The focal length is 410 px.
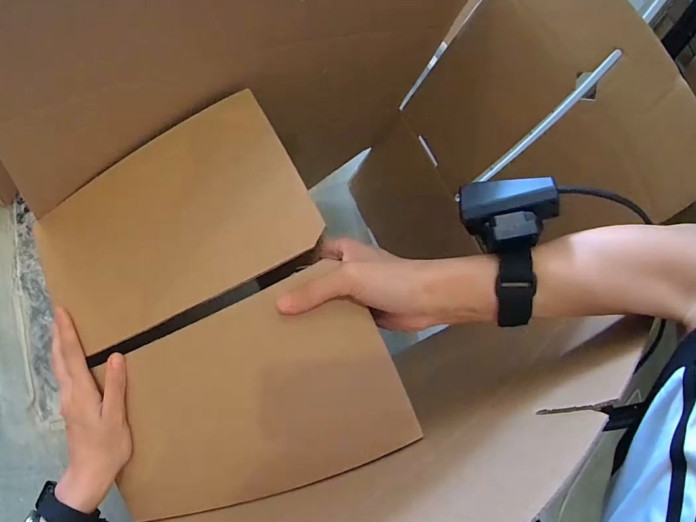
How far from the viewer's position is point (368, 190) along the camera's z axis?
704 millimetres

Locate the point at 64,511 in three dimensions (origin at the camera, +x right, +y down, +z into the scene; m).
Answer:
(-0.195, 0.205, 0.211)

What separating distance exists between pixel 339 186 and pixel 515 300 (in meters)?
0.519

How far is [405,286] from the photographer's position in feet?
0.844

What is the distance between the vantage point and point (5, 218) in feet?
1.516

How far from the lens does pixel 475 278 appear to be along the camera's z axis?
0.839ft

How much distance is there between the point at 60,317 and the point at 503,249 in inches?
13.72

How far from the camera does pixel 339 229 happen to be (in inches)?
27.90

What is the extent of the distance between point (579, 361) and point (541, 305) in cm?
6.2

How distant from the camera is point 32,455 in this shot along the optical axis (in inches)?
14.94

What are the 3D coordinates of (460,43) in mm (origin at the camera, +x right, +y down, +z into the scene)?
(159, -257, 440)

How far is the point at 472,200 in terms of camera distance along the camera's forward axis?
25.8cm

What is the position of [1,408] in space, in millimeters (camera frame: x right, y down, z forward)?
(-457, 229, 381)

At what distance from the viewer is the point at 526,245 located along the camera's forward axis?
0.786 feet

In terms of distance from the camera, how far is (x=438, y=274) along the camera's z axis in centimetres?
25.7
